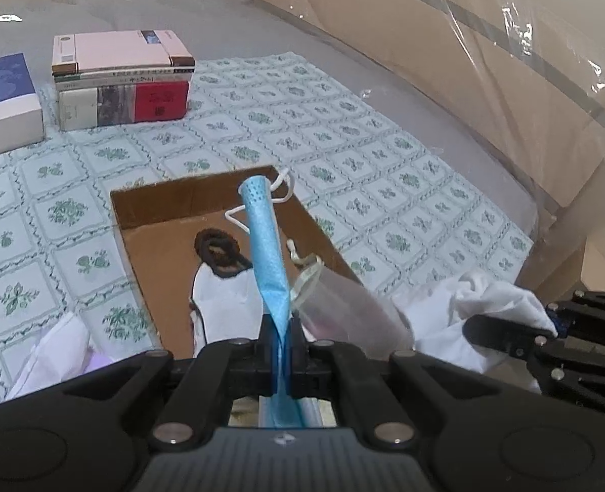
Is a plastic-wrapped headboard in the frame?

yes

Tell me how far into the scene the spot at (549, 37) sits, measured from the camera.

32.4 inches

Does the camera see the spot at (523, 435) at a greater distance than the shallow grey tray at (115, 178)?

not found

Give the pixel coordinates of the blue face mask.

(265, 240)

